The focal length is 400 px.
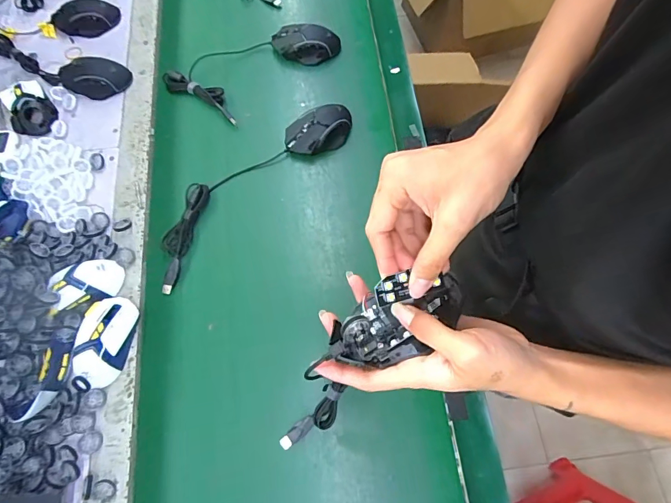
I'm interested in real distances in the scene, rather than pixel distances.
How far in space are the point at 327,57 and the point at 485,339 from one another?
1.954 ft

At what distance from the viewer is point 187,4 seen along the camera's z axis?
0.75m

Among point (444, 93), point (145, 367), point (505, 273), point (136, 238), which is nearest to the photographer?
point (505, 273)

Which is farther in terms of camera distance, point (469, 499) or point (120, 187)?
point (120, 187)

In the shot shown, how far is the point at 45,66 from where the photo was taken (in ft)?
2.33

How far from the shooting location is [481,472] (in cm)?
49.6

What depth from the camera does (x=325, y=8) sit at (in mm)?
754

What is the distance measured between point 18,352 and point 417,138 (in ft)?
2.08

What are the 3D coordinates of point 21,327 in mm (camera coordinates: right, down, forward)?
(-398, 96, 517)

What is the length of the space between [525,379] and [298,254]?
14.79 inches

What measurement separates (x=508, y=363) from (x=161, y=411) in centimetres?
44.3

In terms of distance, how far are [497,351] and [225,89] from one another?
1.996 feet

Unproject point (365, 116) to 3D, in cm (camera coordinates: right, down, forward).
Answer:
(5.0, -22.8, 67.9)

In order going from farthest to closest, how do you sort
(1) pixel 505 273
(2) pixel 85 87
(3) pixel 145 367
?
(2) pixel 85 87
(3) pixel 145 367
(1) pixel 505 273

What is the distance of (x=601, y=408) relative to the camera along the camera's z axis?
28.9 centimetres

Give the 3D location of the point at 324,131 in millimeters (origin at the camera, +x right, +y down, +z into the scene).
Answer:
(-17, -187, 628)

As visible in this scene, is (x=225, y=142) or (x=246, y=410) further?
(x=225, y=142)

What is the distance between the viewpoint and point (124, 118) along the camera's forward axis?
0.68 m

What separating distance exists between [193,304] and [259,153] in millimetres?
257

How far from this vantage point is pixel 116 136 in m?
0.67

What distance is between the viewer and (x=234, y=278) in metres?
0.58

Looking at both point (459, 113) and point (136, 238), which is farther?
point (459, 113)

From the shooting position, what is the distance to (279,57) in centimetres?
71.5
